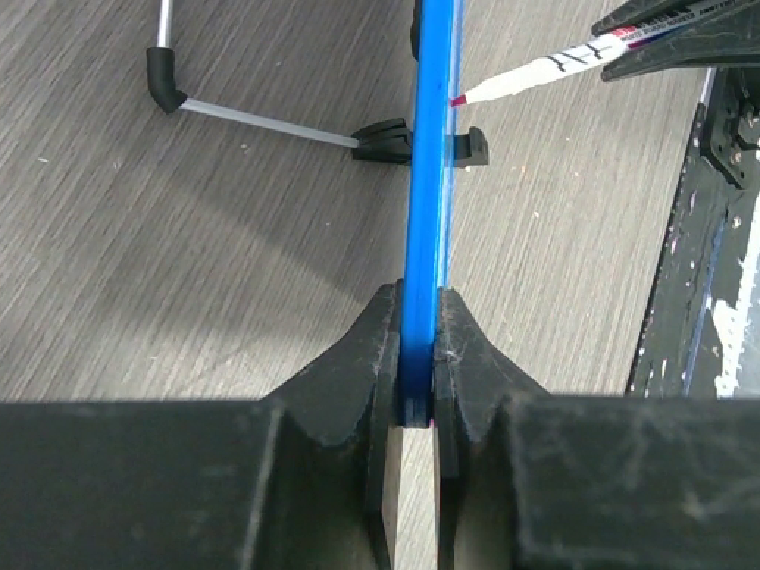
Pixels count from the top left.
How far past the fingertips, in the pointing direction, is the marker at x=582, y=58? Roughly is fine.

5 inches

